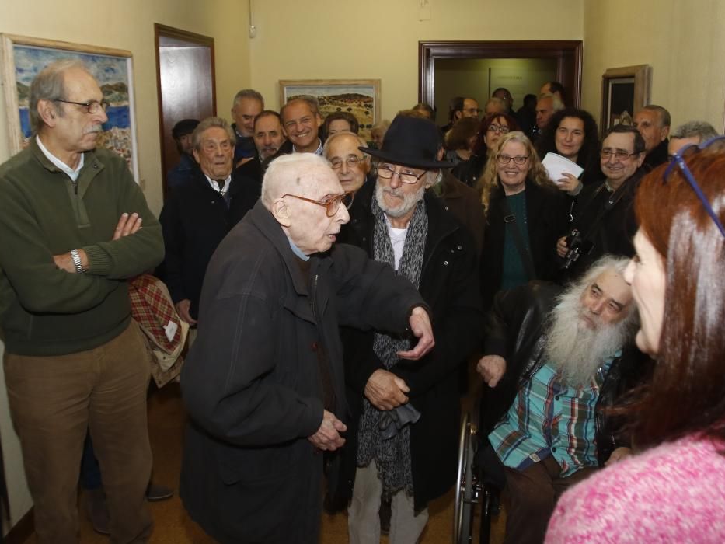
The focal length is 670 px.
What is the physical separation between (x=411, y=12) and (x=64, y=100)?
6.54m

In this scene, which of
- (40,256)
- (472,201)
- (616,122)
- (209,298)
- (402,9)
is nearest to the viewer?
(209,298)

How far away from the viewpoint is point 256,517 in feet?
6.84

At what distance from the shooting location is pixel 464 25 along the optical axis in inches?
331

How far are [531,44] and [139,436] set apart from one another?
7.13m

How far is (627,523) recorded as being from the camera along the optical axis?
32.3 inches

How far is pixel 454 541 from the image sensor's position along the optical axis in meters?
2.72

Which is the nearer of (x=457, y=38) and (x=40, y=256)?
(x=40, y=256)

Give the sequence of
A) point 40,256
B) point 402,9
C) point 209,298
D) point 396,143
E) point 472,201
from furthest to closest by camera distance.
point 402,9 > point 472,201 > point 396,143 > point 40,256 > point 209,298

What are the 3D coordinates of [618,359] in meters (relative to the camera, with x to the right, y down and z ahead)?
(0.95, 0.32, 2.50)

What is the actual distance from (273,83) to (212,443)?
7000 mm

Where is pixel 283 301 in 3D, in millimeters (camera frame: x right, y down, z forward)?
(-233, 88, 1987)

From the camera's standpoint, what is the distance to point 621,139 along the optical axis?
4.04 m

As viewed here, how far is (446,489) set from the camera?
9.45ft

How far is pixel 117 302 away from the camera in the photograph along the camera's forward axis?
2.84 meters

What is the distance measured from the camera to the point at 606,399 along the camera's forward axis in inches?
97.1

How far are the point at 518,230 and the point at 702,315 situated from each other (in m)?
3.25

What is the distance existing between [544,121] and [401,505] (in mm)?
5265

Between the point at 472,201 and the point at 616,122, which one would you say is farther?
the point at 616,122

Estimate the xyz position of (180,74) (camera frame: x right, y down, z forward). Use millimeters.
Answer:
(-1753, -1907, 6513)

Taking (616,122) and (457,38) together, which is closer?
(616,122)

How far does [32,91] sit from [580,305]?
2284 mm

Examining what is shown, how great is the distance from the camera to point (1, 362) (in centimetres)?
310
